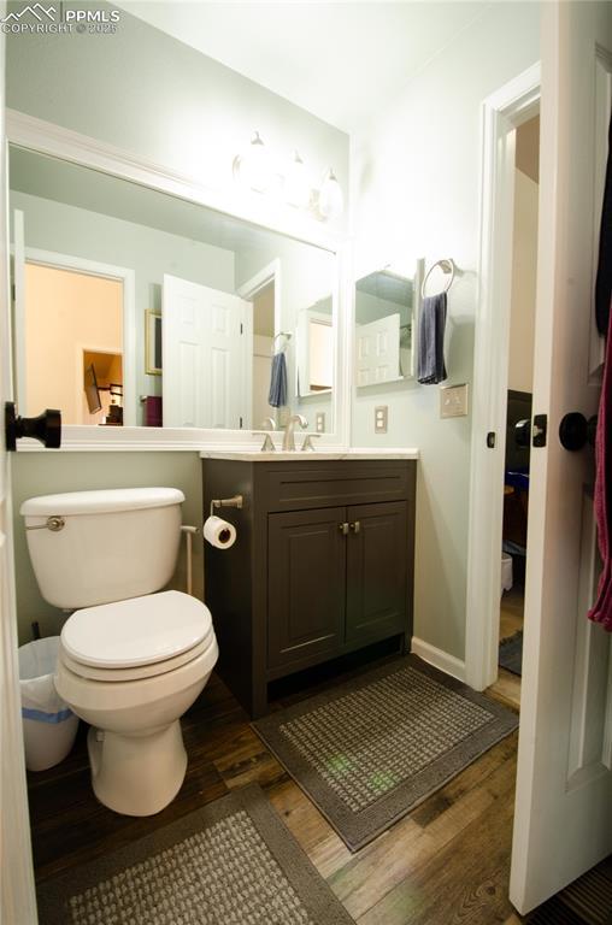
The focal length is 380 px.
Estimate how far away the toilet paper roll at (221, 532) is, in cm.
122.4
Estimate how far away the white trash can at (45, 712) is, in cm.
106.4
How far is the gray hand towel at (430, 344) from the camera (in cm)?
149.7
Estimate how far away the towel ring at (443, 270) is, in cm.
150.5
